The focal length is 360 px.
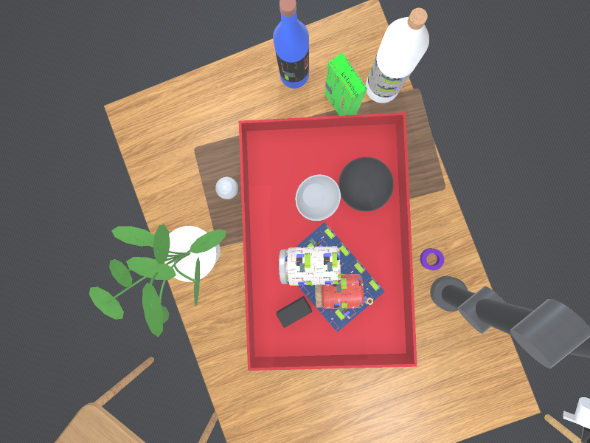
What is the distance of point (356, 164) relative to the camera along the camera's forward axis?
0.914 meters

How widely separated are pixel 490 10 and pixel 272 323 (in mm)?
1652

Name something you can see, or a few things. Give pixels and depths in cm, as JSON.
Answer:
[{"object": "ball", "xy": [226, 187], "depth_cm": 89.6}, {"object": "box", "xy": [293, 311], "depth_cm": 90.3}, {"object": "bowl", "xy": [318, 197], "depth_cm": 88.2}, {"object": "jar", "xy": [341, 293], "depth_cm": 84.2}]

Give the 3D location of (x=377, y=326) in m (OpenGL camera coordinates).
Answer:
(0.210, -0.269, -0.928)

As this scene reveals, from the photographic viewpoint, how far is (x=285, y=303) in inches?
36.93

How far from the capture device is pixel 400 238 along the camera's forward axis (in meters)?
0.929

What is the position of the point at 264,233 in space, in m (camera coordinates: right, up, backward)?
(-0.080, -0.032, -0.943)

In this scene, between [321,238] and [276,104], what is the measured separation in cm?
37.1

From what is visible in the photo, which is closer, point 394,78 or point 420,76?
point 394,78

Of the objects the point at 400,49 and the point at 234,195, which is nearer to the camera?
the point at 400,49

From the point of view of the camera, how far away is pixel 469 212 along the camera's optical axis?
5.233 feet

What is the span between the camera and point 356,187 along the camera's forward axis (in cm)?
93.2

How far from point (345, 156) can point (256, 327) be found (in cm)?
49.9

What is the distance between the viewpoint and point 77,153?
167.1cm

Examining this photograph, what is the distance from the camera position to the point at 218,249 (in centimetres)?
90.1

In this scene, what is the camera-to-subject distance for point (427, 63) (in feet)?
5.293

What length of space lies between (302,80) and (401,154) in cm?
31.0

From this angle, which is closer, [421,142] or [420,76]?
[421,142]
